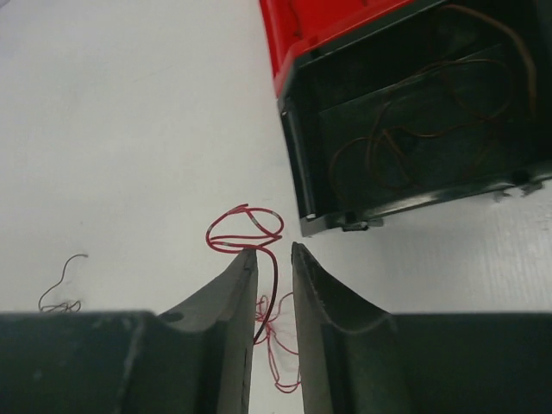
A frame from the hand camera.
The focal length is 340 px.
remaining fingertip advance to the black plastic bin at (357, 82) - 16.0 cm
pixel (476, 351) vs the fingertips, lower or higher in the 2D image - lower
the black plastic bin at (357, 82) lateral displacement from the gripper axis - right 6.3 cm
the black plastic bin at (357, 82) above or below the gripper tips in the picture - above
